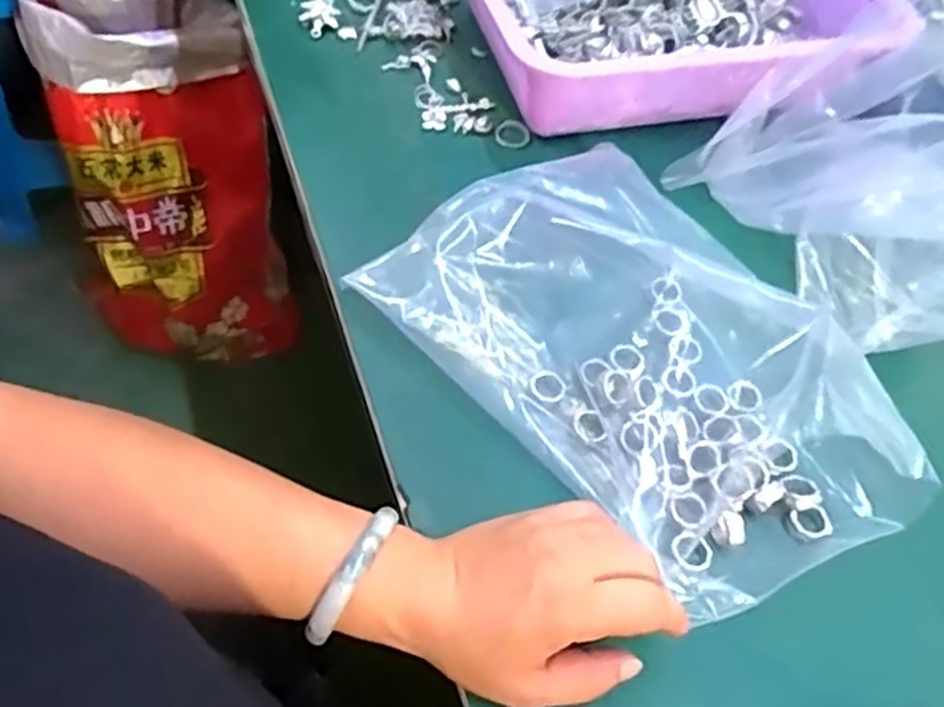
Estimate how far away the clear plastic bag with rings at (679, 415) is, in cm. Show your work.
Opposite edges: (469, 186), (841, 555)
True size: about 29.6 cm
Size in pixels = sqrt((841 - 469)^2 + (555 - 186)^2) = 524 px
Focal length: about 780 px
Distance from the camera = focal length * true size / size in pixels = 780 * 29.6 / 524 = 44.1 cm
